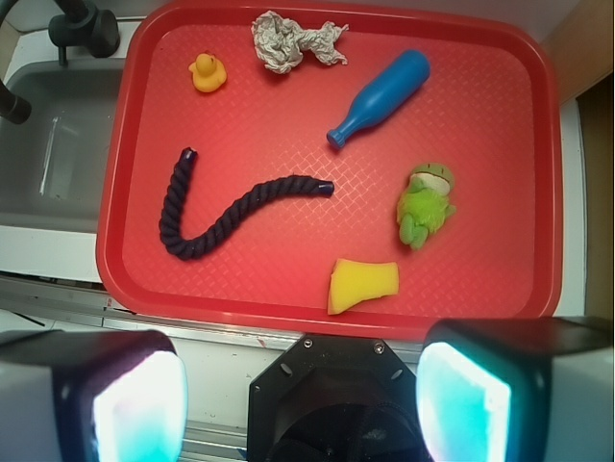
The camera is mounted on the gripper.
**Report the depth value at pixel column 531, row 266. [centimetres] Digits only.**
28.0

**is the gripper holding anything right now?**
no, nothing

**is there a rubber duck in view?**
yes, a small yellow one

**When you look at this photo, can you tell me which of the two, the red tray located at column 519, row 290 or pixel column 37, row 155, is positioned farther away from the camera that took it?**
pixel column 37, row 155

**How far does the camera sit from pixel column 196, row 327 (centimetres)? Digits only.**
29.0

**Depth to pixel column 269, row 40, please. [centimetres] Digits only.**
27.2

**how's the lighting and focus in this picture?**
it's bright and mostly sharp, with a glowing blue-green glare on the gripper fingers.

